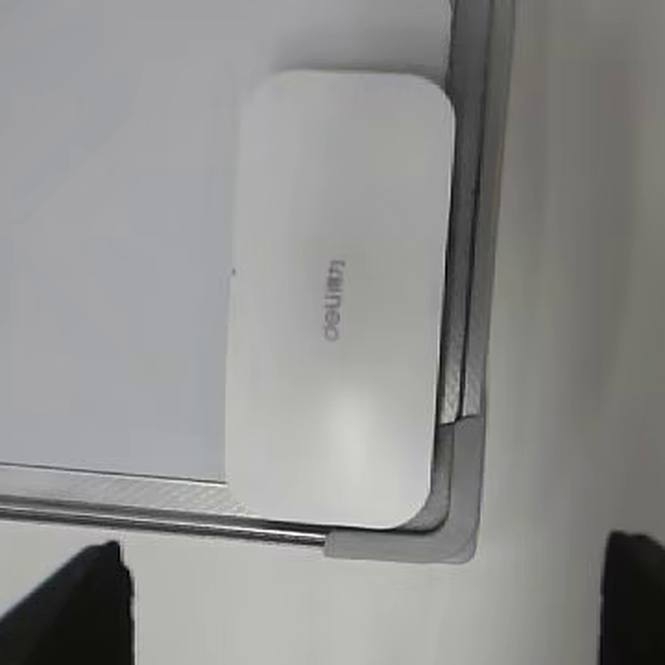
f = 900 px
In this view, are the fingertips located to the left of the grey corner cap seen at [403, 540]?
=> yes
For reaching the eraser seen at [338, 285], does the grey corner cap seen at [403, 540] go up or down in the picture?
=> up
